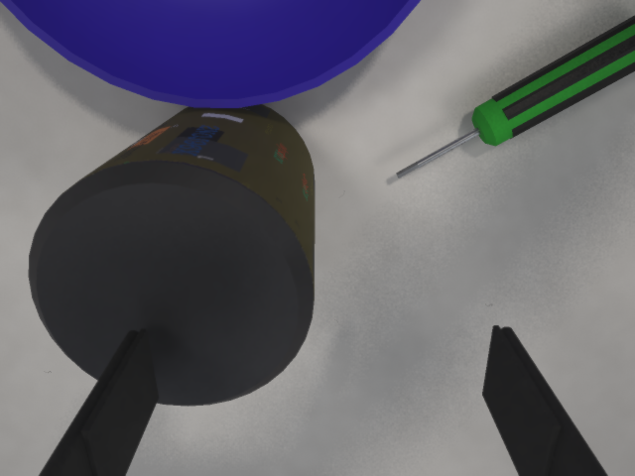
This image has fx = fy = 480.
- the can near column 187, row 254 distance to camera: 0.117 m
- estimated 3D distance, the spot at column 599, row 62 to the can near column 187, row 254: 0.171 m
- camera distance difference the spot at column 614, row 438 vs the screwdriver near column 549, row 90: 0.103 m
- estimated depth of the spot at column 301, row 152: 0.190 m
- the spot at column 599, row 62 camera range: 0.185 m
